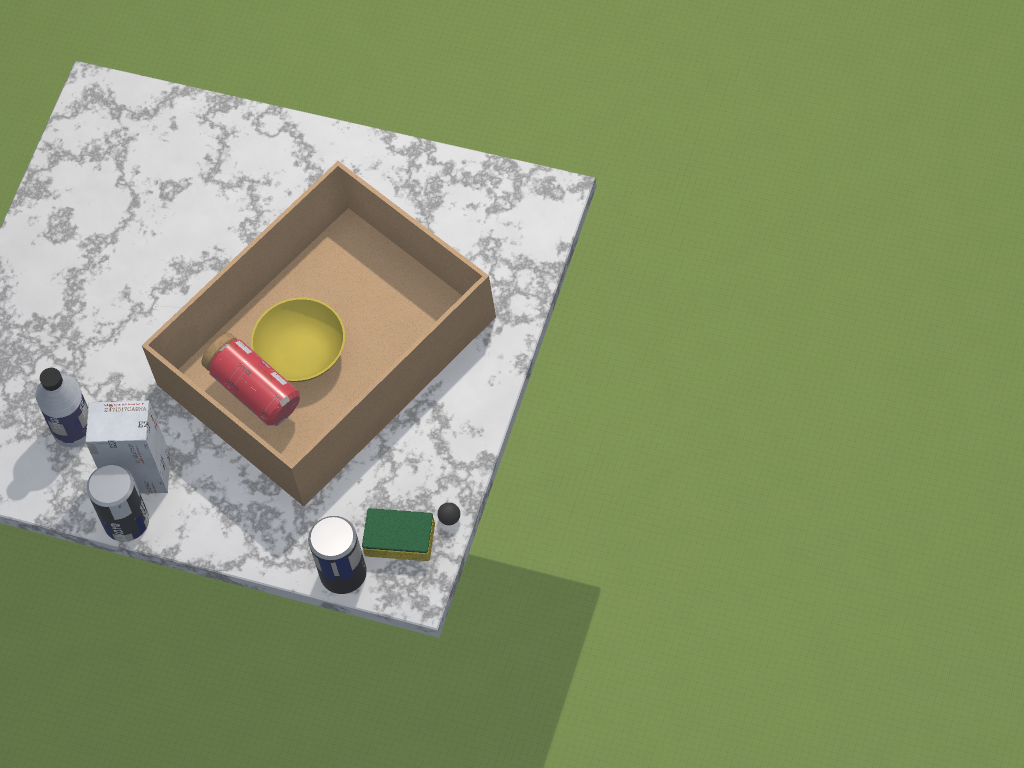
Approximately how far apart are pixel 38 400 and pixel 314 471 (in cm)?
40.2

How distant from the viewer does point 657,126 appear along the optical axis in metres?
5.457

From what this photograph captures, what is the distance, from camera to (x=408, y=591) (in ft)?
13.596

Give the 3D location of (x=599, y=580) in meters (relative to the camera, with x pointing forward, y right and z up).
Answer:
(5.042, 0.147, -0.331)

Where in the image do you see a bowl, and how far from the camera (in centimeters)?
(299, 338), 433.9 centimeters

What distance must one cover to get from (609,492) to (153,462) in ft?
3.832

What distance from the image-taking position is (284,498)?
422.7cm

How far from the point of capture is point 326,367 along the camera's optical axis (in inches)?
169.18

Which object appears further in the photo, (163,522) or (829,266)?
(829,266)

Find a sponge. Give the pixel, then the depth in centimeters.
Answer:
[398,534], 414.9 centimeters

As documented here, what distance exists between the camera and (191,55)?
561.4cm

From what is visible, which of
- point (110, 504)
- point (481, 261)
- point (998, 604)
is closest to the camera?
point (110, 504)

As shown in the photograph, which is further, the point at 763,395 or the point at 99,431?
the point at 763,395

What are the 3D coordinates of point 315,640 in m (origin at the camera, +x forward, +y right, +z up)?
(5.032, -0.330, -0.431)

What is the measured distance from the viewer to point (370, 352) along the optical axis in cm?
432.3

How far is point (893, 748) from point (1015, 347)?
774mm

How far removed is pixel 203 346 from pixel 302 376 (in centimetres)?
16.1

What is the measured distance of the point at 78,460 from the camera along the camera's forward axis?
428.2cm

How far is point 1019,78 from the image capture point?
544.4 cm
